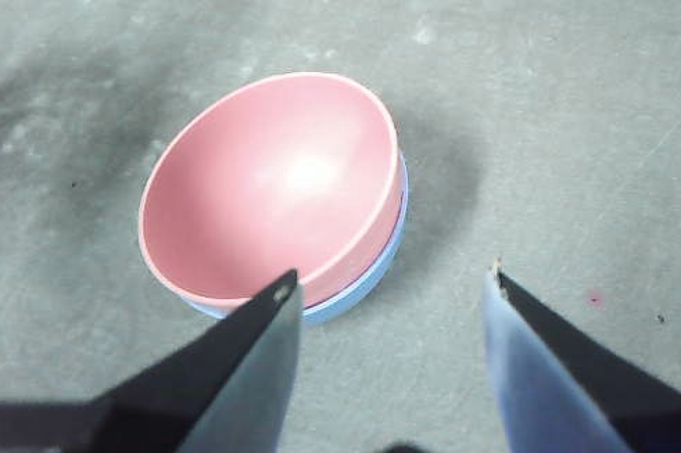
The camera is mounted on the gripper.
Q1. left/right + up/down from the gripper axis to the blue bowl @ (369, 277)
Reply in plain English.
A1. It's 0.012 m to the left and 0.100 m down in the gripper's frame.

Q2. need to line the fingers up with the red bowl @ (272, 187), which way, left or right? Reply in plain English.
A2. Left!

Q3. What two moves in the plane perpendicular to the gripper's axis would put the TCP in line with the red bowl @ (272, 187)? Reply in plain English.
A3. To center the red bowl @ (272, 187) on the tool axis, the gripper moves 0.080 m to the left and 0.092 m down.

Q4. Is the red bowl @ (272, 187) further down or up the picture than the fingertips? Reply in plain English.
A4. In the picture, the red bowl @ (272, 187) appears further up.

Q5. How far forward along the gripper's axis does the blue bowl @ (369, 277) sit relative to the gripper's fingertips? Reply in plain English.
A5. 0.165 m in the pointing direction.

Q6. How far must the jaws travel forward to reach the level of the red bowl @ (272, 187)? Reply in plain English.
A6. 0.264 m forward.

